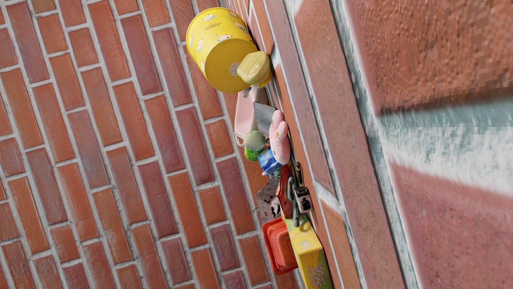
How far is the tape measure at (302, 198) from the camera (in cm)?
93.7
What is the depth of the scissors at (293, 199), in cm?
103.5
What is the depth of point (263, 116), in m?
1.130
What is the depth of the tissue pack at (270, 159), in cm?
115.9
